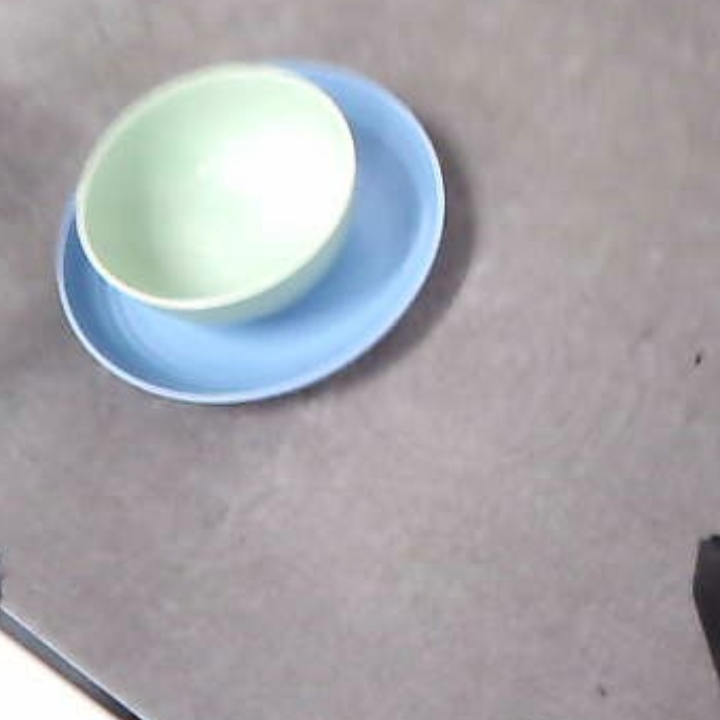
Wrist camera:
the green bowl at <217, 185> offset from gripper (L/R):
0.068 m to the left
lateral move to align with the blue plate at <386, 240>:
0.019 m to the right
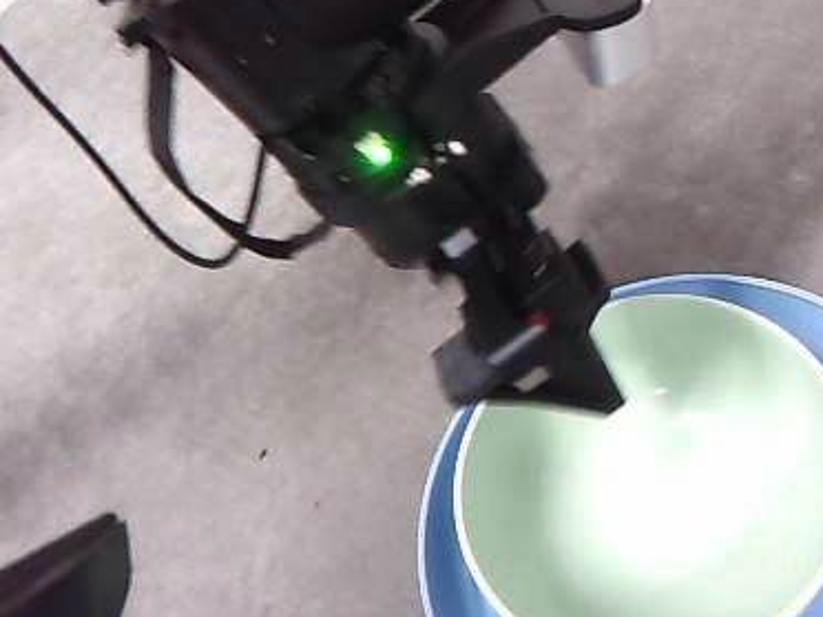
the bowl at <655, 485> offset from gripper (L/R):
0.062 m to the right
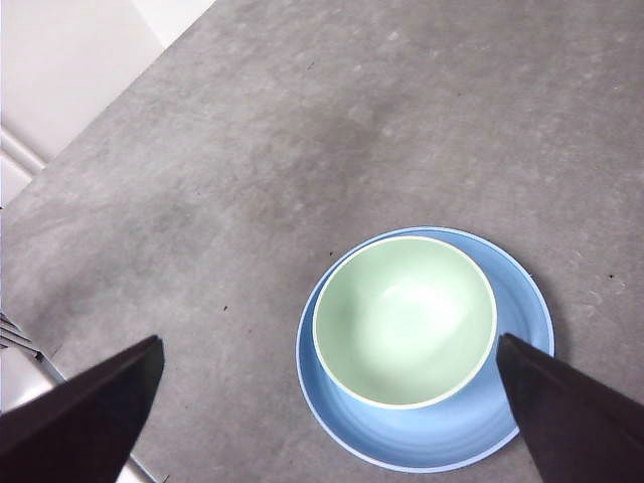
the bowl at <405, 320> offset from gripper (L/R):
0.064 m to the right
